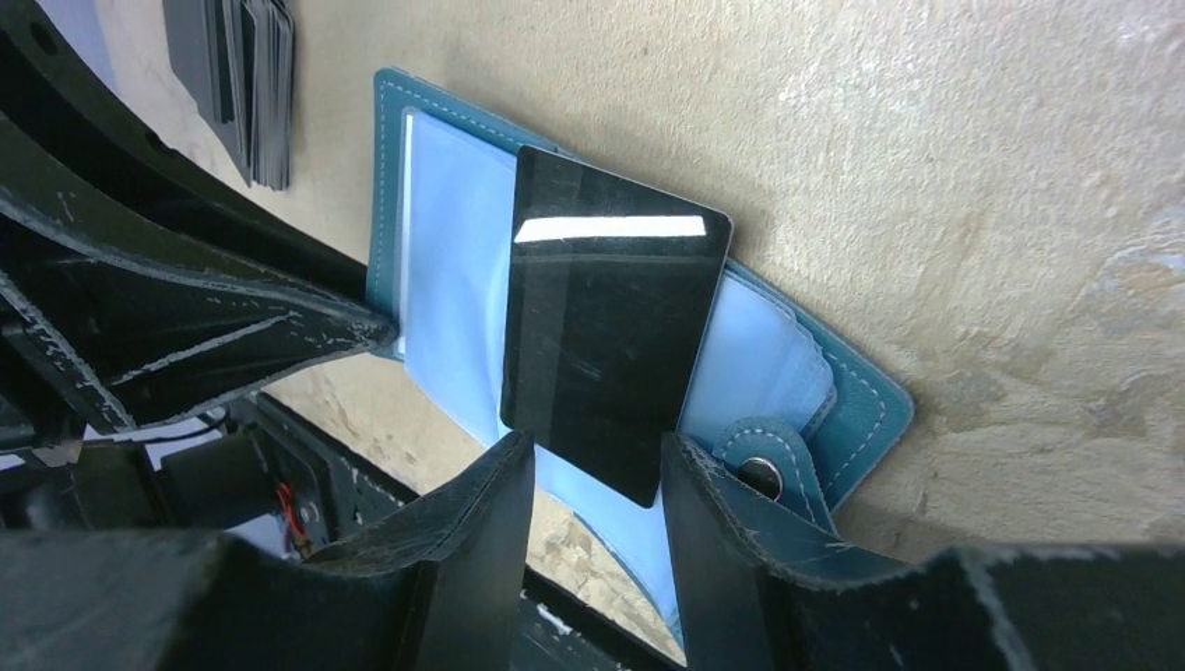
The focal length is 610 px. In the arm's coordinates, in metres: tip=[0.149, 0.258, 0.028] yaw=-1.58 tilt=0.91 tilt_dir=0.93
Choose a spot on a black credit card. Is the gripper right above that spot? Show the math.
Black credit card: pixel (619, 248)
Spot straight below the gripper: (627, 437)
Error right in the image ≈ 0.000 m
Error up in the image ≈ 0.049 m
Image right, in the arm's axes = (cos(yaw), sin(yaw)) = (cos(-1.58), sin(-1.58)) = (-0.009, -1.000)
Image up, in the arm's axes = (-sin(yaw), cos(yaw)) = (1.000, -0.009)
Move = error right × image right + error up × image up = 0.000 × (-0.009, -1.000) + 0.049 × (1.000, -0.009) = (0.049, 0.000) m
Target = tip + move = (0.149, 0.258) + (0.049, 0.000) = (0.198, 0.258) m
Distance to move = √(0.049² + 0.000²) = 0.049 m
Lined up (within 0.02 m)? 0.049 ≥ 0.02, so no
